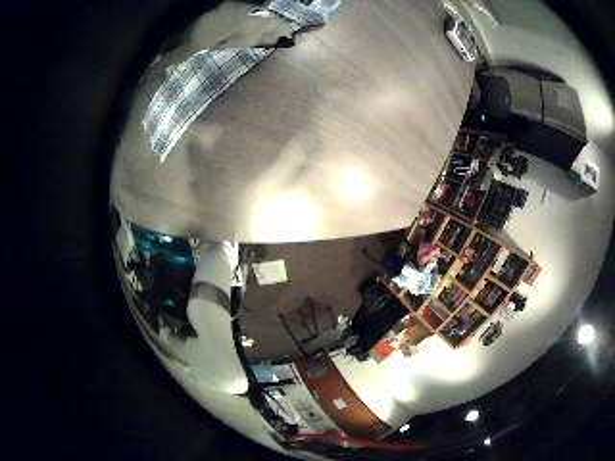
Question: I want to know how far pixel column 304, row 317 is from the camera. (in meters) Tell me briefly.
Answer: Somewhere near 1.57 m.

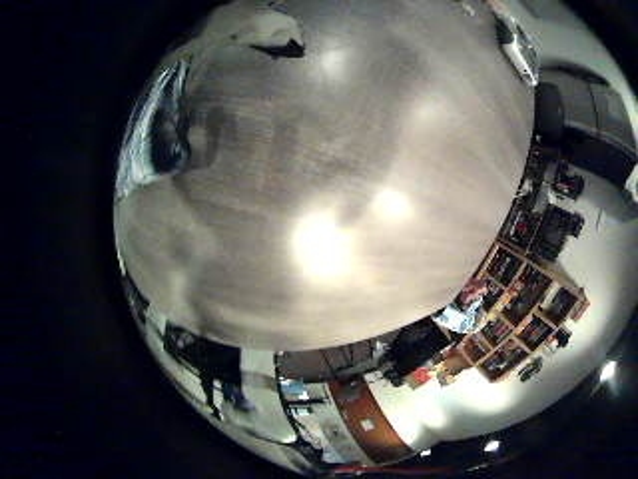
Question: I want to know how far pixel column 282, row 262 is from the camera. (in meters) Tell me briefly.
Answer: Somewhere near 0.14 m.

